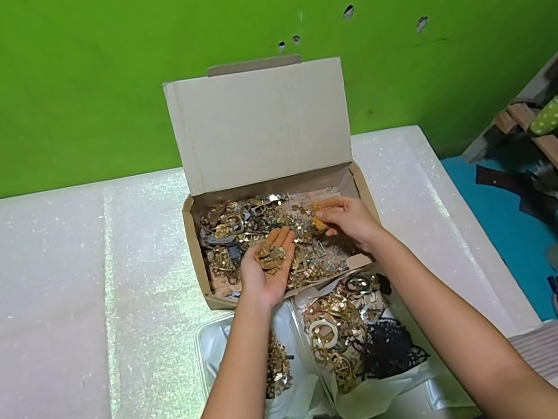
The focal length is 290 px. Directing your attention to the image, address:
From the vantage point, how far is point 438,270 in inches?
24.49

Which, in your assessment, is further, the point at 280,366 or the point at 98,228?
the point at 98,228

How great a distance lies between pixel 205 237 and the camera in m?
0.577

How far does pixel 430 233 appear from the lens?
0.635 metres

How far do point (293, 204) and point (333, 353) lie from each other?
0.299 metres

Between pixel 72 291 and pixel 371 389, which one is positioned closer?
pixel 371 389

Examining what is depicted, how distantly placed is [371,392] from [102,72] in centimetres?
64.7

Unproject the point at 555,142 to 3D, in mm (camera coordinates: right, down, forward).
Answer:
(590, -144, 622)

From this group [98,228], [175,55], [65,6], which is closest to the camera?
[65,6]

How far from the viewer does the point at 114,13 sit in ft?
1.288

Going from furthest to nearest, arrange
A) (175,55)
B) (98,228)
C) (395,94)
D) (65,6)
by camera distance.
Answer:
(395,94), (98,228), (175,55), (65,6)

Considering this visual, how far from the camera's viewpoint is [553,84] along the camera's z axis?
2.146ft

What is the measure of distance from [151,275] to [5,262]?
273mm

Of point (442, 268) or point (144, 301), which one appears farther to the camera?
point (442, 268)

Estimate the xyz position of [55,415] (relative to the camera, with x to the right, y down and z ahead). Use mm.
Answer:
(-346, 318, 451)

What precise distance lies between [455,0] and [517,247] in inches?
25.35

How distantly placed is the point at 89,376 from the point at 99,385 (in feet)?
0.072

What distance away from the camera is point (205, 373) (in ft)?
1.434

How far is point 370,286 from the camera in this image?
20.35 inches

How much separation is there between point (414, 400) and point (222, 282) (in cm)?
38.7

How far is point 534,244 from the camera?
0.793 meters

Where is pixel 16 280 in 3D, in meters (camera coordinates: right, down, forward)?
(-0.481, 0.129, 0.533)

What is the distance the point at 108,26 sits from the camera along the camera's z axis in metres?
0.399
